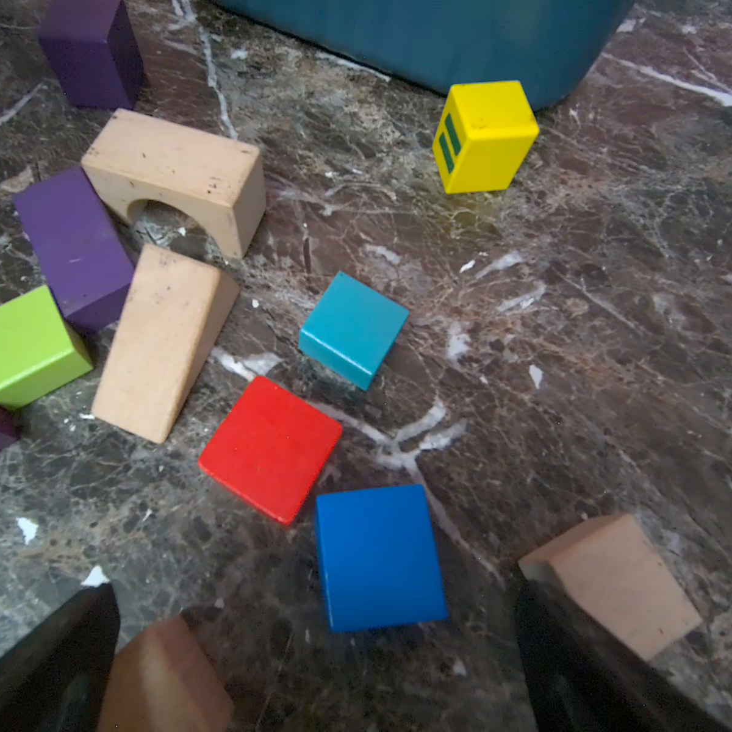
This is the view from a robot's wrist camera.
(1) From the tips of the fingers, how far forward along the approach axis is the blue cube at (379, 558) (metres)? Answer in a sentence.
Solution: Along where the gripper points, the separation between its tips and the blue cube at (379, 558) is 0.010 m.
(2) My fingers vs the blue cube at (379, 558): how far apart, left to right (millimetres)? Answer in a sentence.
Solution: The left-right offset of the blue cube at (379, 558) with respect to the end effector is 17 mm to the right.
